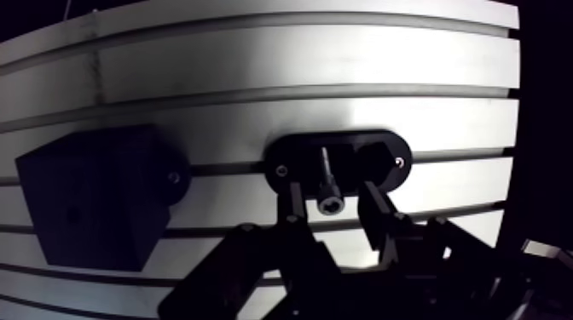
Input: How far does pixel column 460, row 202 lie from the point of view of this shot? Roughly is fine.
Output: 24 centimetres
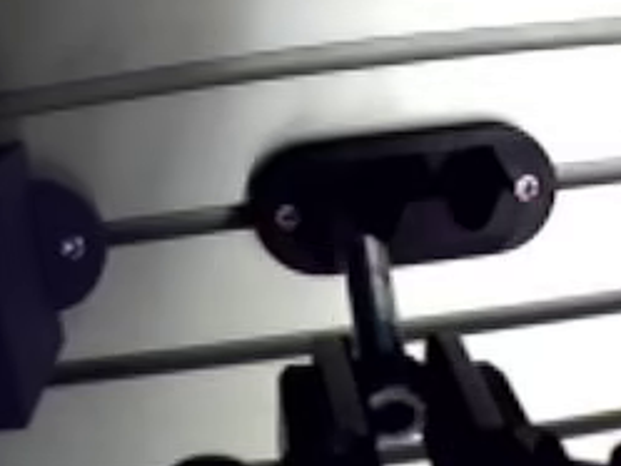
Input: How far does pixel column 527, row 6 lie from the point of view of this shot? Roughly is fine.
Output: 32 centimetres
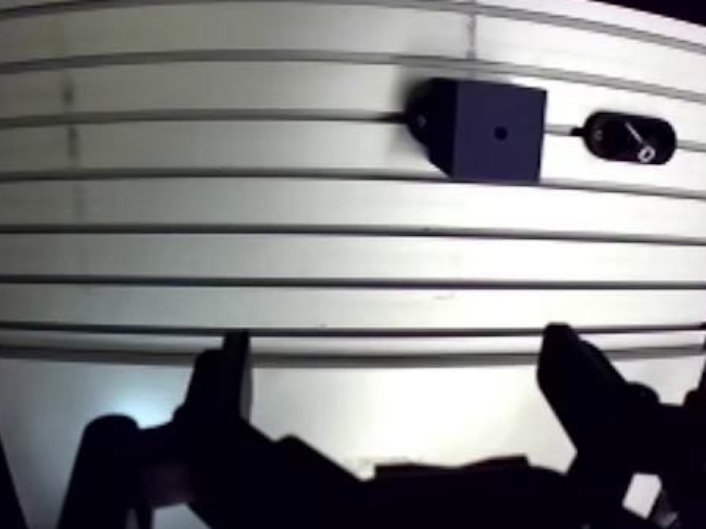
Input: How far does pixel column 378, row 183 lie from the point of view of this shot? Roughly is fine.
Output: 52 centimetres
